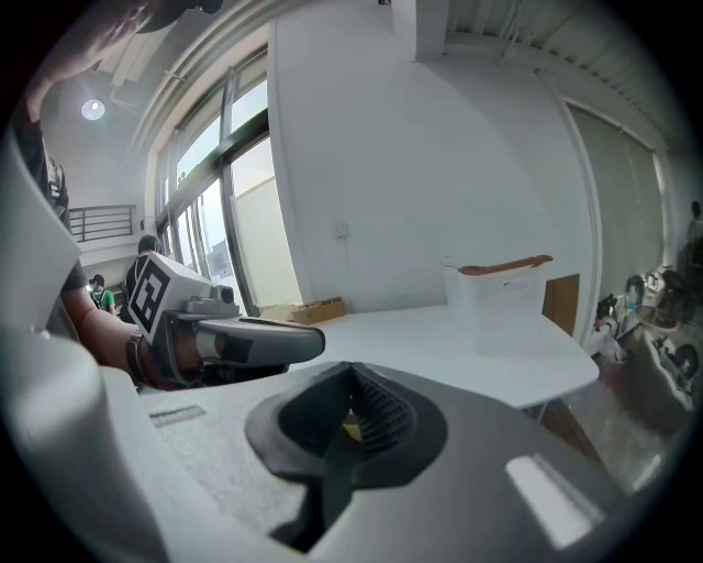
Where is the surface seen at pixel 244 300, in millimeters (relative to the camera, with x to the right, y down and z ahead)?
(-1200, 214, 1633)

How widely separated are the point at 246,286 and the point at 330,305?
4.098 ft

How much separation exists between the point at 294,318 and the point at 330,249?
46.5 cm

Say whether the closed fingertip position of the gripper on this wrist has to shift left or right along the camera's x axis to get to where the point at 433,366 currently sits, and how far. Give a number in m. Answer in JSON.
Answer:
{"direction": "right", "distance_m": 0.240}

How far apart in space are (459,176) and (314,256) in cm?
99.3

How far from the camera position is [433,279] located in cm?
89.5

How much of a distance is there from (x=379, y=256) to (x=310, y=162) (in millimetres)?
766

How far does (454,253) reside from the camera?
0.838 metres

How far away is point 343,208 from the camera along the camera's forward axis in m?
0.941

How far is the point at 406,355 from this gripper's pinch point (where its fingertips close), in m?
0.479

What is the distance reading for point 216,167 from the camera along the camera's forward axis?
1420 mm

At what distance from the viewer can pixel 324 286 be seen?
1.069 metres

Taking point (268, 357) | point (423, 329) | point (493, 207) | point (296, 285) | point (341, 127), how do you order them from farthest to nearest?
1. point (296, 285)
2. point (341, 127)
3. point (493, 207)
4. point (423, 329)
5. point (268, 357)

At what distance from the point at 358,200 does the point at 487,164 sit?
0.802 m

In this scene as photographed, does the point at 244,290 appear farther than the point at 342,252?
Yes

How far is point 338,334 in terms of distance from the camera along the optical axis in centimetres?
73.8

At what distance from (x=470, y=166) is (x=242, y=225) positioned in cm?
204.7

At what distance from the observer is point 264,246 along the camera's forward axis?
1511mm

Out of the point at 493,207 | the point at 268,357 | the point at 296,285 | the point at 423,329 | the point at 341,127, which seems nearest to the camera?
the point at 268,357

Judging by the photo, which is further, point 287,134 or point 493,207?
point 287,134

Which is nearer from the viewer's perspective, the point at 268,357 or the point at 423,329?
the point at 268,357

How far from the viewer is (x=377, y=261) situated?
37.65 inches

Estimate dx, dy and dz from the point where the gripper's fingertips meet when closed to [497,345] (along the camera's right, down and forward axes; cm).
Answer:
(41.4, 12.9, 25.8)

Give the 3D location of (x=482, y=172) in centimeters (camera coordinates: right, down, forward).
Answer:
(73.9, -62.3, 69.8)

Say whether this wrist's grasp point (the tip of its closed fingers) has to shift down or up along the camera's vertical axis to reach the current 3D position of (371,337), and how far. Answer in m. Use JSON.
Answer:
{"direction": "down", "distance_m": 0.179}

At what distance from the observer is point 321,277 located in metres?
1.062

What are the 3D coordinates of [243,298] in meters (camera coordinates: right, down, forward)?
(-1.212, 0.189, 1.630)
